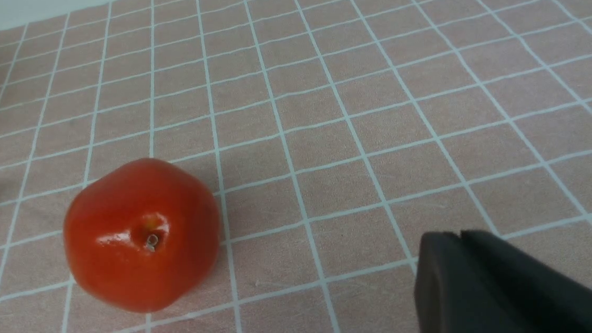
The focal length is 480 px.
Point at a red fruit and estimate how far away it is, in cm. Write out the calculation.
Location: (142, 223)
Edges: (74, 277), (212, 195)
Apparent size = sqrt((212 - 74)^2 + (277 - 195)^2) = 161 px
Actual size: about 7.7 cm
Distance = focal length * actual size / apparent size = 480 * 7.7 / 161 = 23.0 cm
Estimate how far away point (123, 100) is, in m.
0.40
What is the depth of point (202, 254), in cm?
23.6
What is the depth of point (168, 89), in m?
0.40
